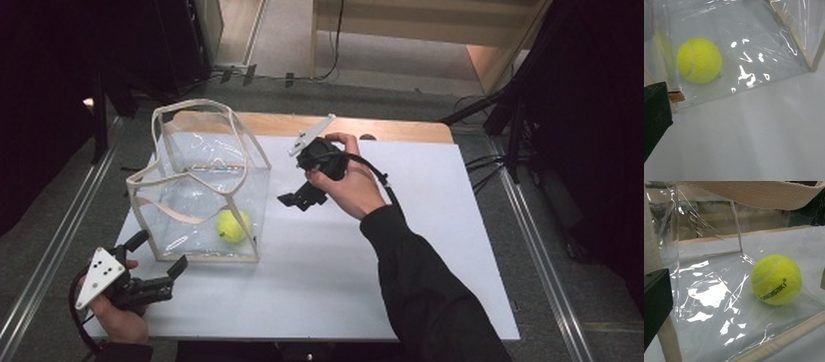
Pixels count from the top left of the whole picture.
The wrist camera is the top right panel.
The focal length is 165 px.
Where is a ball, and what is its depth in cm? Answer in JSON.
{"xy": [700, 60], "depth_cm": 22.1}
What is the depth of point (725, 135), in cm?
24.0
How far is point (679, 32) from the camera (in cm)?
31.4
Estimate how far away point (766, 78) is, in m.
0.276
